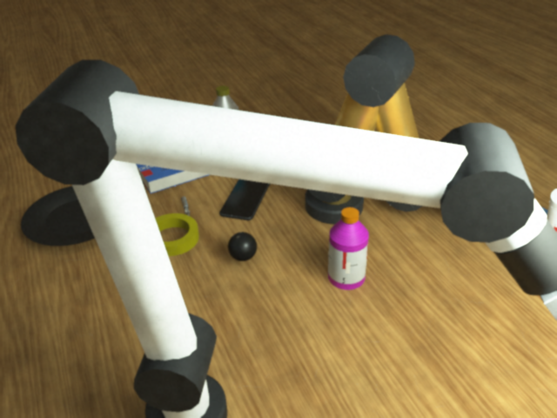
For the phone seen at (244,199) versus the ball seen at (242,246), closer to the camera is the ball.
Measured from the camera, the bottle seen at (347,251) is 0.996 m away.
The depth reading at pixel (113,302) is 1.041 m.
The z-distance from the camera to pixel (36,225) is 1.212 m.
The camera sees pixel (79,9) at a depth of 2.423 m.
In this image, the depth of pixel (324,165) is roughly 0.557 m.
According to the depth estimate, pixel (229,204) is 1.260 m from the camera.
